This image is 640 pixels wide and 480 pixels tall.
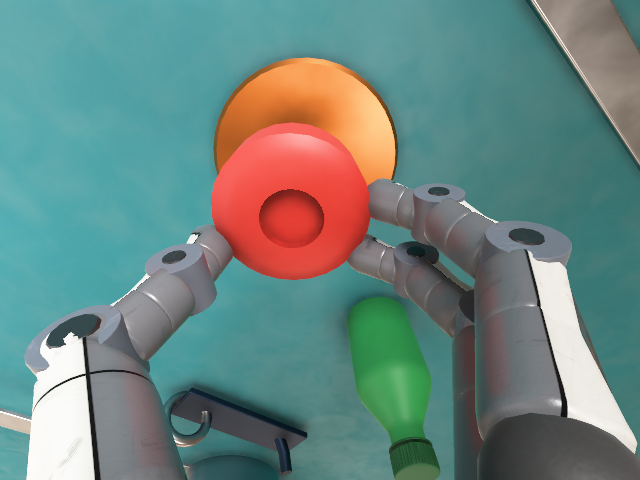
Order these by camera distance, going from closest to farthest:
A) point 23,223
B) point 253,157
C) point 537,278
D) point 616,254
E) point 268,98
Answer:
point 537,278 → point 253,157 → point 268,98 → point 23,223 → point 616,254

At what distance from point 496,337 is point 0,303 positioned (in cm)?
43.6

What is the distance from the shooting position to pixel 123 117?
0.748ft

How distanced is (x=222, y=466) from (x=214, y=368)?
0.200 m

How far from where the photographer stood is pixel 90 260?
290 millimetres

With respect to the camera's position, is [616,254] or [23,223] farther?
[616,254]

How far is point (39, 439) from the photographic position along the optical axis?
0.178 feet

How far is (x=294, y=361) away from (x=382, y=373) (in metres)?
0.152

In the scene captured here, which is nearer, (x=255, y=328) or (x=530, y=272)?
(x=530, y=272)

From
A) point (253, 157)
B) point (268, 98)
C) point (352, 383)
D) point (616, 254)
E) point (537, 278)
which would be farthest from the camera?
point (352, 383)

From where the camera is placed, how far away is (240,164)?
0.106 meters

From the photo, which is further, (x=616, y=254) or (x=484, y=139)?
(x=616, y=254)

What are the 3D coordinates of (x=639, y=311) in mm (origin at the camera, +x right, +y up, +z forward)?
(364, -81, 356)

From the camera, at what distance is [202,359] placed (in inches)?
14.42

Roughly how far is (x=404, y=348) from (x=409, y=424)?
0.057m

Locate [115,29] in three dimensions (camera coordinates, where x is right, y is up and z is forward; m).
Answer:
(-0.132, 0.136, 0.201)

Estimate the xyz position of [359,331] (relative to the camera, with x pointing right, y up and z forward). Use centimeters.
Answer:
(3.8, -8.7, 29.7)

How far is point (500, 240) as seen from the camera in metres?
0.073

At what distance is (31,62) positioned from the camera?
0.208 m

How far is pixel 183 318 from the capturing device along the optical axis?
0.314 feet

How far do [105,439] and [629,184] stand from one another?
1.268ft

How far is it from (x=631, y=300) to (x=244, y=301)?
1.392 ft

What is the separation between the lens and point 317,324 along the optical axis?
1.131 feet
